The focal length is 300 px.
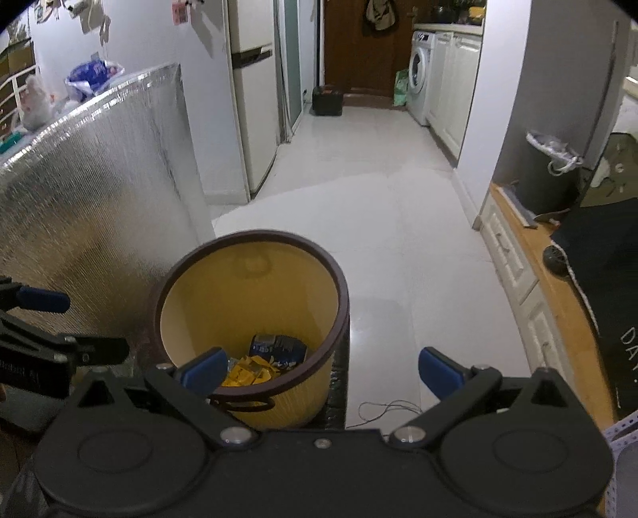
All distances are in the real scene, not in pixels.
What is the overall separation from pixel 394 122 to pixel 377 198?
4.093 feet

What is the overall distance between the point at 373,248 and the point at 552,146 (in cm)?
83.5

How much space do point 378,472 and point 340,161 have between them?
176.9 centimetres

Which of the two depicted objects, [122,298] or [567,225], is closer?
[122,298]

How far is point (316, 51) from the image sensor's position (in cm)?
224.2

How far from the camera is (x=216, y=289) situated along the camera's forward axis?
45.0 cm

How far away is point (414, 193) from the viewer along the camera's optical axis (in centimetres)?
144.6

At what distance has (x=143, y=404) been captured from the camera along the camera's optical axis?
0.076 metres

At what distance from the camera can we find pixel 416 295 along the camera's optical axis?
100.6 cm

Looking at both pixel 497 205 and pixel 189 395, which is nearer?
pixel 189 395

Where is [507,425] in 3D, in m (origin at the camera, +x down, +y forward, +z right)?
(0.034, 0.053, 0.042)

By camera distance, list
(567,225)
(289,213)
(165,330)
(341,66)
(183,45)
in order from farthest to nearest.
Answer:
(341,66) > (289,213) > (183,45) > (567,225) > (165,330)

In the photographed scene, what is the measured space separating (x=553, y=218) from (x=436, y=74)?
1.485m

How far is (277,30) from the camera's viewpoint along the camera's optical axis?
1.223 metres

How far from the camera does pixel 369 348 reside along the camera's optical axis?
2.861 ft

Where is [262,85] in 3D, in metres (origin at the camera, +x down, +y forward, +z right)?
(-0.931, 1.203, -0.309)

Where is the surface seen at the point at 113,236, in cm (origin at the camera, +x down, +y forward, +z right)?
(-6.0, 35.4, -31.3)

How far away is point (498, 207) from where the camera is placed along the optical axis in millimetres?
1031

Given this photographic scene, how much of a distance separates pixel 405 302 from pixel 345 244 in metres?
0.346

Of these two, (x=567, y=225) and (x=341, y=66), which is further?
(x=341, y=66)

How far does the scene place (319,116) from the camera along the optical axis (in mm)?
2243

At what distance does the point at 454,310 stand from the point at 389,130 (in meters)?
1.669

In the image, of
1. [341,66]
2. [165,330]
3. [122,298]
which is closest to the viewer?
[165,330]
